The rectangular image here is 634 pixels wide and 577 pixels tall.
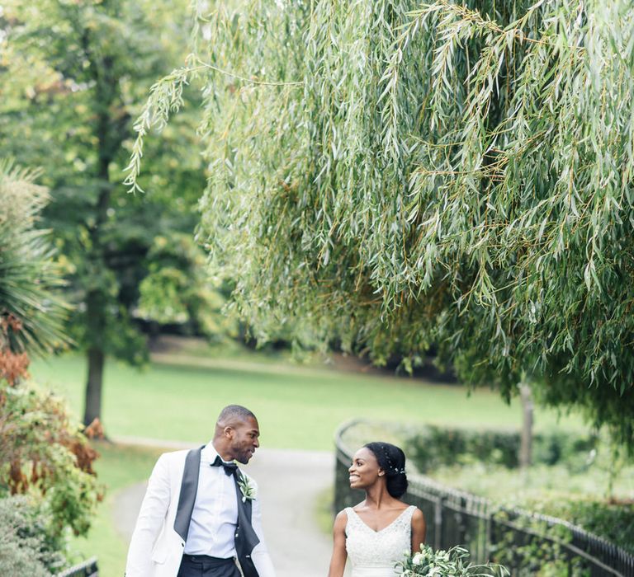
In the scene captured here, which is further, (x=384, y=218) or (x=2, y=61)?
(x=2, y=61)

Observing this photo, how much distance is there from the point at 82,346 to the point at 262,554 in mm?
17557

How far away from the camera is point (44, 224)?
750 inches

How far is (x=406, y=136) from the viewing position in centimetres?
605

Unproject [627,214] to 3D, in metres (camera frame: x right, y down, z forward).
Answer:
(1.83, -0.44, 5.41)

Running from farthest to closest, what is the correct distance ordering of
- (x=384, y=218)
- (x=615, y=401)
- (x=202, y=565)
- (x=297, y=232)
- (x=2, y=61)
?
(x=2, y=61)
(x=615, y=401)
(x=297, y=232)
(x=384, y=218)
(x=202, y=565)

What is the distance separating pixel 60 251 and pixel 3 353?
11.5 meters

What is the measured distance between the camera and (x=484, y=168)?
5777mm

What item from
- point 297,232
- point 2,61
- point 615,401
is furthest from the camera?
point 2,61

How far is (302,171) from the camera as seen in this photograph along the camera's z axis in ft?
21.9

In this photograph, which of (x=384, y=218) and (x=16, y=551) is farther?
(x=16, y=551)

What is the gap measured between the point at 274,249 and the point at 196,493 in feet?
8.43

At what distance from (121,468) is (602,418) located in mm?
12762

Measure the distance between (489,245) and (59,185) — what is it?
16152 millimetres

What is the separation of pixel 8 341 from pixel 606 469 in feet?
26.2

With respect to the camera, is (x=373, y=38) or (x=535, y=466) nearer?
(x=373, y=38)

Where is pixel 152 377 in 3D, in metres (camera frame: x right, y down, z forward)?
(-8.01, 4.31, 44.56)

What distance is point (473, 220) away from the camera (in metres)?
5.86

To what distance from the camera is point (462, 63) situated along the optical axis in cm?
628

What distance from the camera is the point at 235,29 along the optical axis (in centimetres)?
764

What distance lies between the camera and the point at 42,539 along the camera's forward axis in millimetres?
8648

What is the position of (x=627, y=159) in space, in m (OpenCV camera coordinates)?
(1.77, -0.73, 5.21)

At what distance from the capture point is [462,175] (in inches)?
222
